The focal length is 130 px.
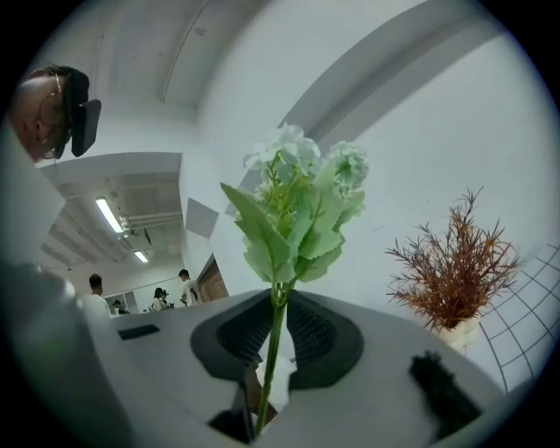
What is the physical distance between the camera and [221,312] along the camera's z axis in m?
0.062

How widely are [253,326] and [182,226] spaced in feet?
11.567

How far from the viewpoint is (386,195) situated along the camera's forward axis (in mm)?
333

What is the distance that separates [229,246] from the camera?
687 mm

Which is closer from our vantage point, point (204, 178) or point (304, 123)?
point (304, 123)

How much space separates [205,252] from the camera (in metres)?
1.413

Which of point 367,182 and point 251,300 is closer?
point 251,300

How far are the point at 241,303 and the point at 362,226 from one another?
44.0 cm

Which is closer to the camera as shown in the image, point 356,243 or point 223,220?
point 356,243

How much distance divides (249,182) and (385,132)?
56.4cm

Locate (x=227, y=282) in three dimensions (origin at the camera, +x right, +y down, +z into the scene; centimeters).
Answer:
(-36.5, 39.8, 82.7)

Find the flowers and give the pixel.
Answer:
(297, 201)

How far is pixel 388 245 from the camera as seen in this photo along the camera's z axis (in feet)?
1.137

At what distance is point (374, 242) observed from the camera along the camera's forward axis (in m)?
0.375

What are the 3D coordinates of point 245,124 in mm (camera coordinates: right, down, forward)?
(-161, -450, 503)

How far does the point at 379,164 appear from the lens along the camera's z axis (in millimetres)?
330

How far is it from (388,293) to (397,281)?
5.7 cm

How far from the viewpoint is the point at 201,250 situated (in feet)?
5.033
